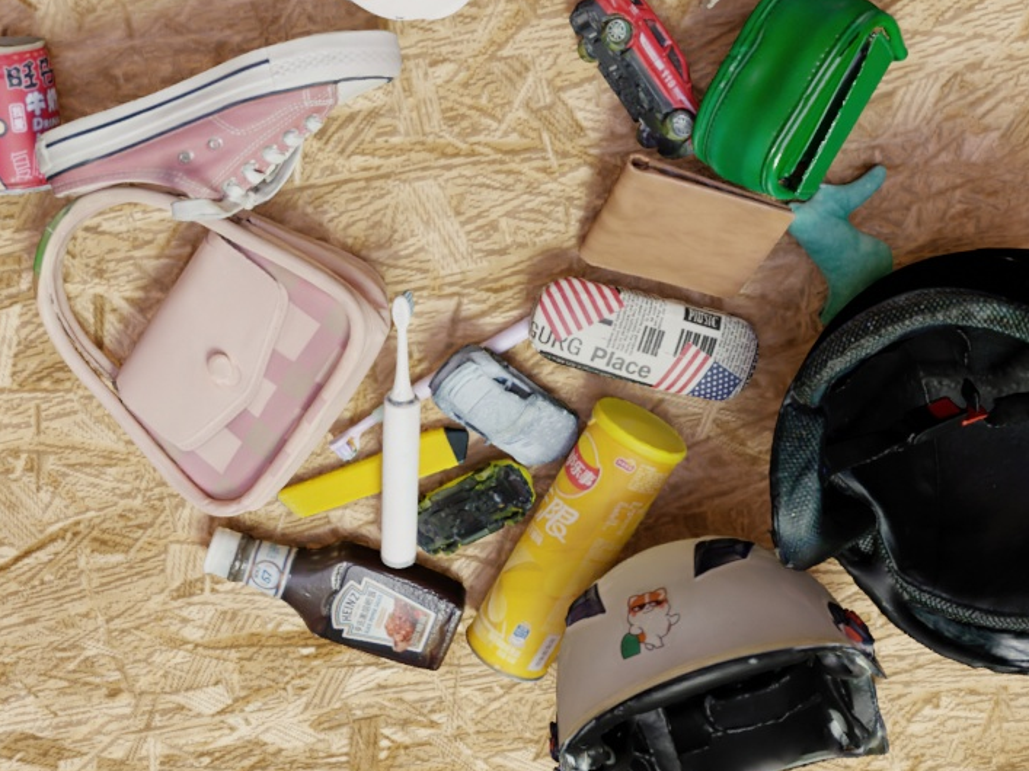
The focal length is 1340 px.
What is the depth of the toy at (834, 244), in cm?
90.0
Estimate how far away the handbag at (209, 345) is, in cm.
91.8
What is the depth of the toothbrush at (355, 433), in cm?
95.4
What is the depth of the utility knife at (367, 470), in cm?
98.4
